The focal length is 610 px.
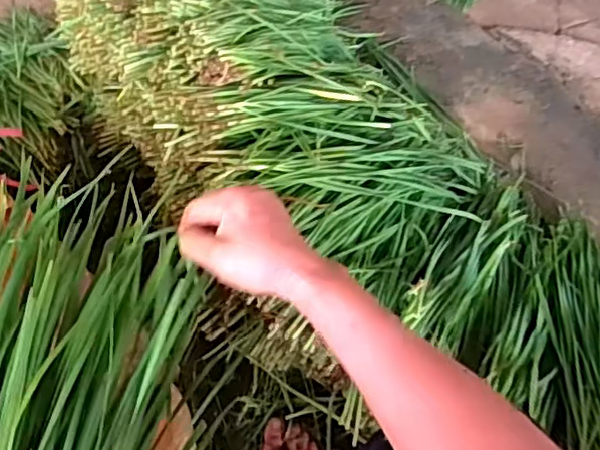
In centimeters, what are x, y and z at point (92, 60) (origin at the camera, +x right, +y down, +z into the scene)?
(-28.1, -22.1, 77.8)

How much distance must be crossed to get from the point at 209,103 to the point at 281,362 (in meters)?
0.361

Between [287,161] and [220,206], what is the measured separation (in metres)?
0.314

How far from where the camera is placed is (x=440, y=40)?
53.09 inches

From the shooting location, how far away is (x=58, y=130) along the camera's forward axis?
0.901 meters

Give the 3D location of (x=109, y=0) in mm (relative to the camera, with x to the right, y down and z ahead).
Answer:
(-235, -275, 707)

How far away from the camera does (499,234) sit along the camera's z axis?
2.959 ft

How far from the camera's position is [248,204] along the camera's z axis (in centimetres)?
42.9

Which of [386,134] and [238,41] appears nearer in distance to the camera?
[238,41]

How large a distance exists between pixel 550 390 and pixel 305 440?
0.310 meters

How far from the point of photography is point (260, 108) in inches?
28.67

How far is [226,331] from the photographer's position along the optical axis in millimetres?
820

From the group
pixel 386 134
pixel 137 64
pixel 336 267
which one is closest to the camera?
pixel 336 267

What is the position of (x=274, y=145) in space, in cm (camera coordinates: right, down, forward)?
(-3.6, -10.1, 76.5)

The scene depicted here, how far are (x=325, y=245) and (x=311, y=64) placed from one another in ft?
0.839

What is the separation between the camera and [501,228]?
0.904m

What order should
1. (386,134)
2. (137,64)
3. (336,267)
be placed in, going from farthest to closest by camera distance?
(386,134) > (137,64) > (336,267)

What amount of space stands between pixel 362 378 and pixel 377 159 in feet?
1.560

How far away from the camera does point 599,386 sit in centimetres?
82.8

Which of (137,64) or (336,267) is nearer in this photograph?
(336,267)

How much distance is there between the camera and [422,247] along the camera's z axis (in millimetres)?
864

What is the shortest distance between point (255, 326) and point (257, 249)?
16.49 inches

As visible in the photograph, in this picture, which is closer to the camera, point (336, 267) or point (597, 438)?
point (336, 267)
